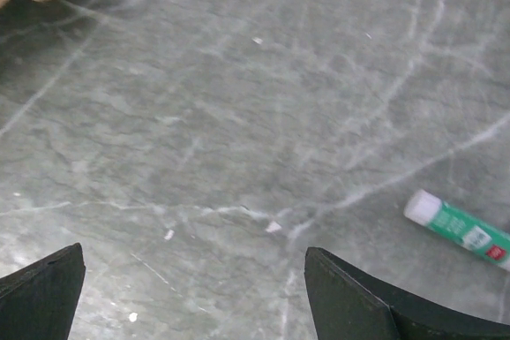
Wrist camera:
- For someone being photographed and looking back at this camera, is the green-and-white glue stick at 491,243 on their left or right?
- Left
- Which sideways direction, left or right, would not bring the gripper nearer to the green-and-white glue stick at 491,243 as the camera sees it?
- Left
